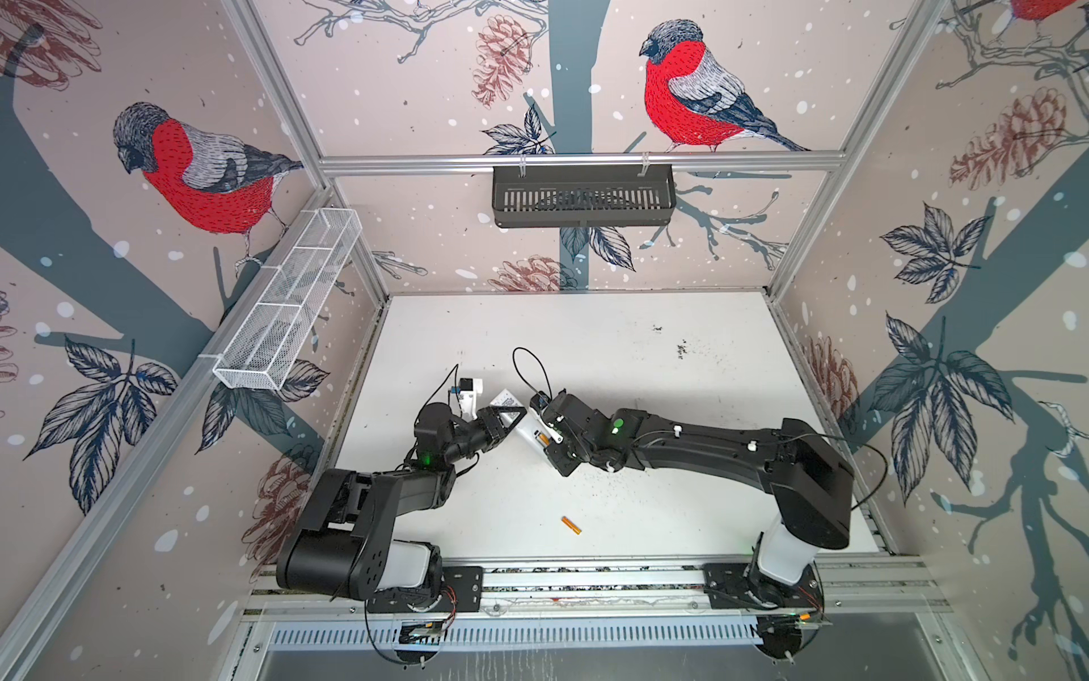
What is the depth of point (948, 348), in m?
0.70
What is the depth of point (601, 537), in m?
0.82
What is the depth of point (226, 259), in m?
0.73
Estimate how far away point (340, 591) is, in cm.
42.5
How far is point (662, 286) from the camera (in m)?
1.27
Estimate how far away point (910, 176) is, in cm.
77.2
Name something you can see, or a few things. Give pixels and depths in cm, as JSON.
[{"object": "orange battery near front rail", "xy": [564, 519], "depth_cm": 82.8}, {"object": "white wire mesh basket", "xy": [266, 345], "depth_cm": 73.3}, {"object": "white perforated cable duct", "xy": [688, 634], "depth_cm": 70.3}]
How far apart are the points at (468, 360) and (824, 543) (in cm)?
84.8
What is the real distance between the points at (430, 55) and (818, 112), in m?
0.83
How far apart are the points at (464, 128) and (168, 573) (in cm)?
100.4
